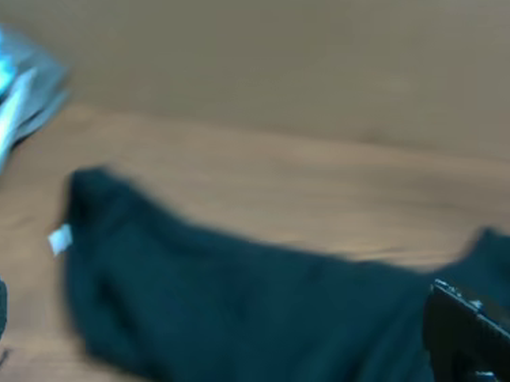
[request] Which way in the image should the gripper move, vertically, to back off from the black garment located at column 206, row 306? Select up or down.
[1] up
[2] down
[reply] 1
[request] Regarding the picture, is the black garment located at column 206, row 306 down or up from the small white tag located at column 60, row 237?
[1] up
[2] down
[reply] 2
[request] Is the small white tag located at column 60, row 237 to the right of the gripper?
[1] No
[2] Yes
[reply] 1
